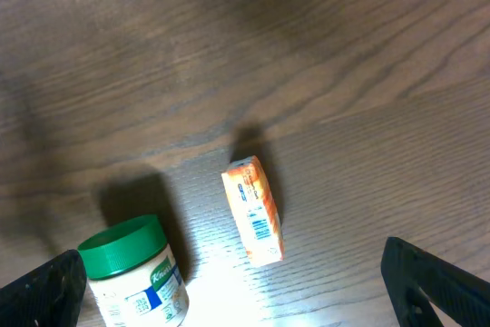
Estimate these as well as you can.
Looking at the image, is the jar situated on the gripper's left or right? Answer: Left
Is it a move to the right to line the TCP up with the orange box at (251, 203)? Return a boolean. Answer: True
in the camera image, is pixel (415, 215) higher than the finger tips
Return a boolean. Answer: True
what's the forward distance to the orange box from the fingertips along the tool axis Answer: 10.5 cm
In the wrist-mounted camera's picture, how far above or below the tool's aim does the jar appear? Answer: Down: 9.5 cm
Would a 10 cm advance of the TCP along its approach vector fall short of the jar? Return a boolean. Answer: False
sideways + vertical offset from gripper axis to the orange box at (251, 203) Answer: Right: 1.8 cm and down: 4.1 cm
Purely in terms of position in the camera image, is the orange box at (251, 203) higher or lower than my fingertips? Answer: Higher
